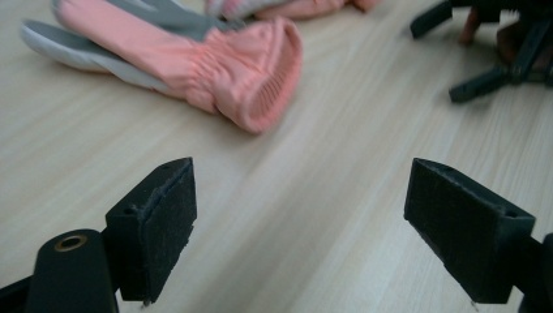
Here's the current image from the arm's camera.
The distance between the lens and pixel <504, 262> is 0.07 m.
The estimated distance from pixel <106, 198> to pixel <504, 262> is 0.20 m.
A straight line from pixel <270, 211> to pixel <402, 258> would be 0.09 m long.
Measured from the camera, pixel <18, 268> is 0.16 m away.
